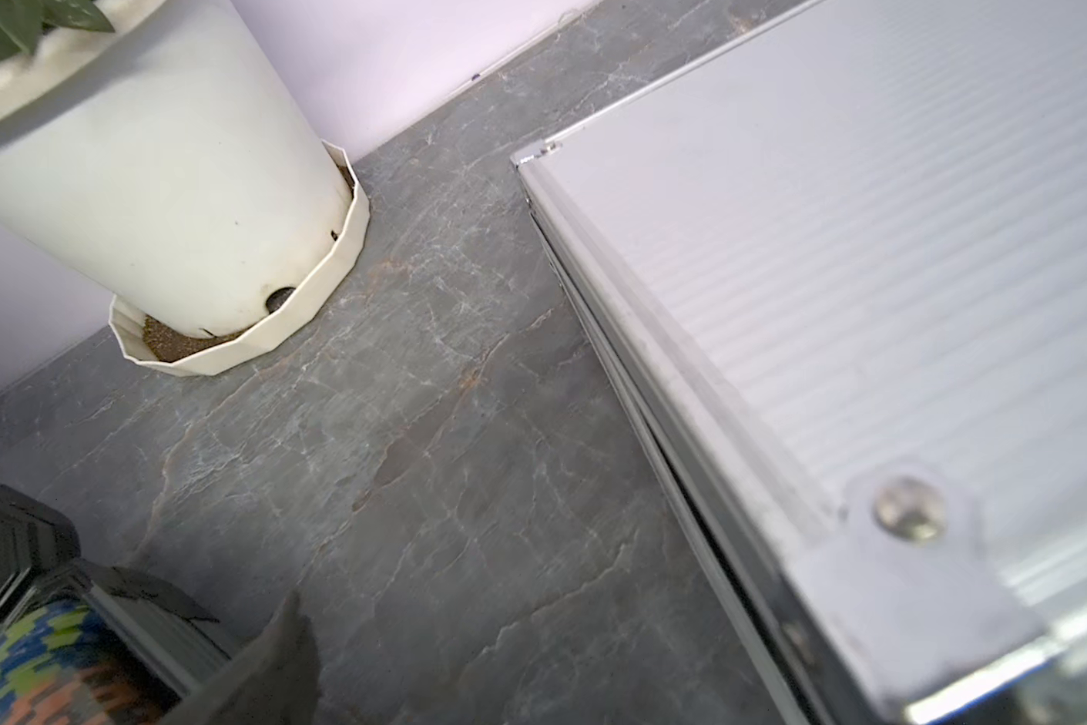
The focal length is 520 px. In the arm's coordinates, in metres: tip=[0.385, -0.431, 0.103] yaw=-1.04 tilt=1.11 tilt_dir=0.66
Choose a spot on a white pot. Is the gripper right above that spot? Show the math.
White pot: at (156, 163)
Where the gripper would land: (628, 687)
Offset right in the picture ~ -0.169 m
Offset up in the picture ~ 0.173 m
Picture right, in the arm's axes = (cos(yaw), sin(yaw)) = (cos(-1.04), sin(-1.04)) = (0.506, -0.862)
Picture up, in the arm's axes = (-sin(yaw), cos(yaw)) = (0.862, 0.506)
Move = offset right * picture right + offset up * picture up = -0.169 * (0.506, -0.862) + 0.173 * (0.862, 0.506) = (0.064, 0.233) m
Target = tip + move = (0.385, -0.431) + (0.064, 0.233) = (0.449, -0.198) m
Length of the move = sqrt(0.064**2 + 0.233**2) = 0.242 m
Lined up (within 0.02 m)? 0.242 >= 0.02, so no
